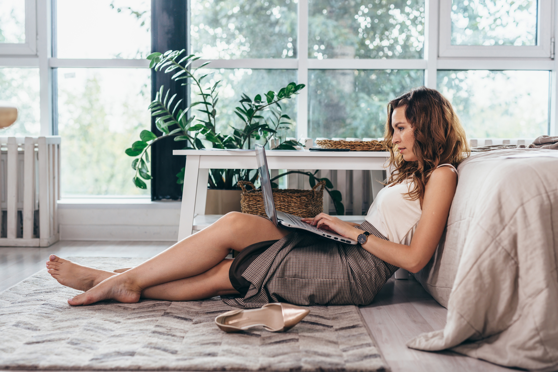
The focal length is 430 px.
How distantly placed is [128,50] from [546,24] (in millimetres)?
2681

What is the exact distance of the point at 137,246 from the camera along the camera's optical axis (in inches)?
100

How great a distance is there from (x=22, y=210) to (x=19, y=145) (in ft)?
1.30

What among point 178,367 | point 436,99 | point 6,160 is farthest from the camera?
point 6,160

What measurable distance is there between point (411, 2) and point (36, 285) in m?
2.58

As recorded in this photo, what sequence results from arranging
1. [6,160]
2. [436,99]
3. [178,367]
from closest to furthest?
[178,367], [436,99], [6,160]

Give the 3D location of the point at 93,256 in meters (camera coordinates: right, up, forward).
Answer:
(-0.98, -0.37, 2.26)

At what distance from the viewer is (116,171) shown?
2.90 meters

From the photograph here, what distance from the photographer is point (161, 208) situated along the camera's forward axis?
2.74 metres

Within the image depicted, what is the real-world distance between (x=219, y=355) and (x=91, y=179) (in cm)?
224

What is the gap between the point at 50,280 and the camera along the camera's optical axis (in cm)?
175

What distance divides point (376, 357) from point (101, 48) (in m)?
2.63

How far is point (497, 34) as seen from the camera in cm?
272

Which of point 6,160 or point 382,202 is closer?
point 382,202

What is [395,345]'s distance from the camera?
113cm

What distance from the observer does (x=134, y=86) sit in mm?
2826

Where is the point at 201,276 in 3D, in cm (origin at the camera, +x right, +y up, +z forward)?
(-26, -30, 142)

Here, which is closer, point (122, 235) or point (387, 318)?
point (387, 318)

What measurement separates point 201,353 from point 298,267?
1.32ft

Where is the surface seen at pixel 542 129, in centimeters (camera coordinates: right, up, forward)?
(174, 37, 283)

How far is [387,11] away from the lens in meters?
2.71

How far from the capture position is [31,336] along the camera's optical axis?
115 cm
